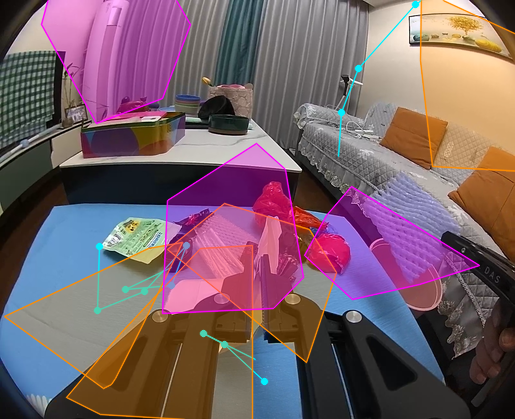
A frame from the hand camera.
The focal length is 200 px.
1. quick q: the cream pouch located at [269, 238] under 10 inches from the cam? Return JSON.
{"answer": true}
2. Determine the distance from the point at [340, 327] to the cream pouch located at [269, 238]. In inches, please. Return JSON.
{"answer_in": 3.3}
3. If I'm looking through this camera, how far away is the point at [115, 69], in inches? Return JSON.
{"answer_in": 51.9}
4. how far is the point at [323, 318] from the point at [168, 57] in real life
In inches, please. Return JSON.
{"answer_in": 93.5}
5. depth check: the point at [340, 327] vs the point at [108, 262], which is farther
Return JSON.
{"answer": "point at [108, 262]"}
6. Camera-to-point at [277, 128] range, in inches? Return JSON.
{"answer_in": 83.6}
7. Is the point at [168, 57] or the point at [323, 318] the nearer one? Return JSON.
{"answer": "point at [323, 318]"}
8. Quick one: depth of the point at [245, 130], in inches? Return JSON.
{"answer_in": 25.1}
